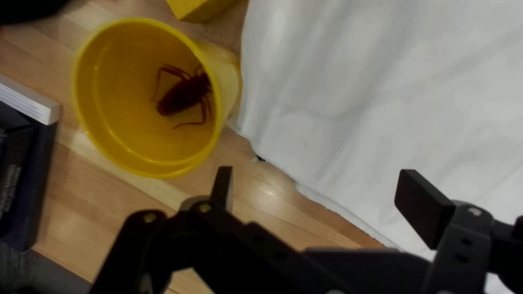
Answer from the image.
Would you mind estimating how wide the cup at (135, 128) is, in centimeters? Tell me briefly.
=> In reality, the cup at (135, 128) is 8.7 centimeters wide.
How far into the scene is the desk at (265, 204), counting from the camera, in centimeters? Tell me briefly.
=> The desk at (265, 204) lies at roughly 31.6 centimeters from the camera.
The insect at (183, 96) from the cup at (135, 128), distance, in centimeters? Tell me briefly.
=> The real-world distance between the insect at (183, 96) and the cup at (135, 128) is approximately 5.4 centimeters.
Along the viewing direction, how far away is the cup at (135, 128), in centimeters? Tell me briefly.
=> From the viewpoint of this photo, the cup at (135, 128) is 20.8 centimeters away.
